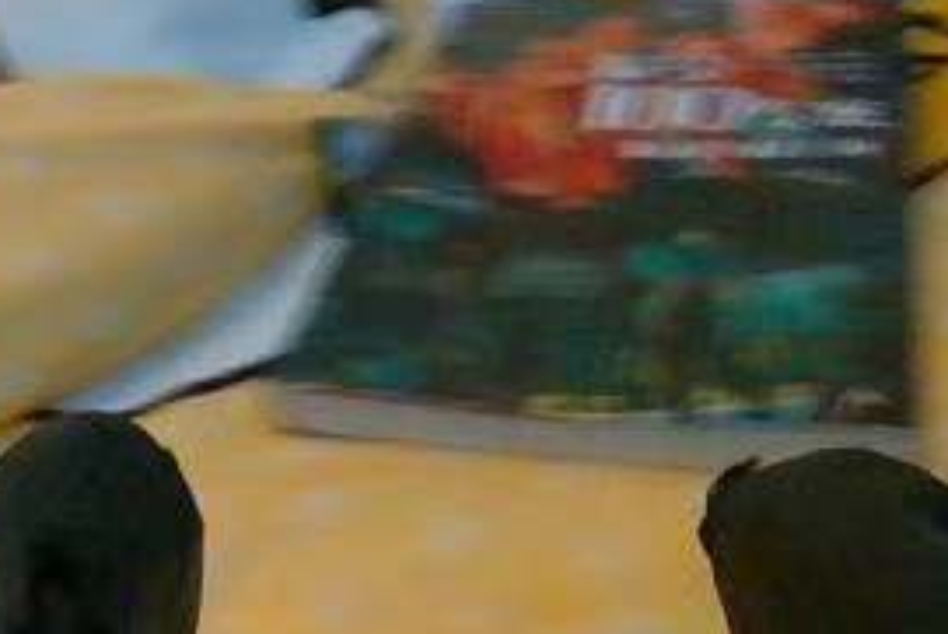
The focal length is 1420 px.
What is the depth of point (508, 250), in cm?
36.4
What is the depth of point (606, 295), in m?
0.342
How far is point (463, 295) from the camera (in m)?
0.351
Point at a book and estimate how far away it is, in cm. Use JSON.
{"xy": [627, 243], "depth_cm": 35.7}
